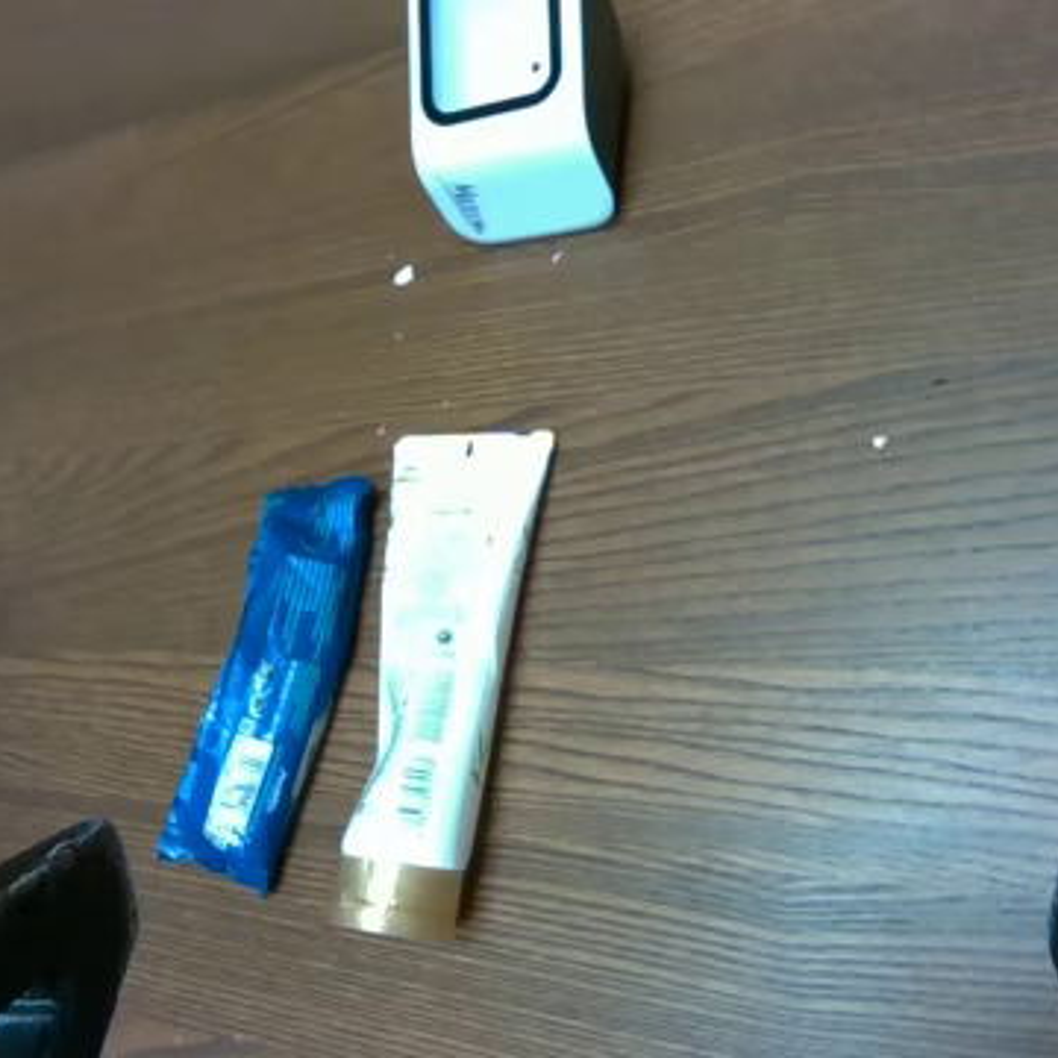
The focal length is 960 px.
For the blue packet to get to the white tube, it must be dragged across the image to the right.
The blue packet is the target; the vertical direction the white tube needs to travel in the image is down.
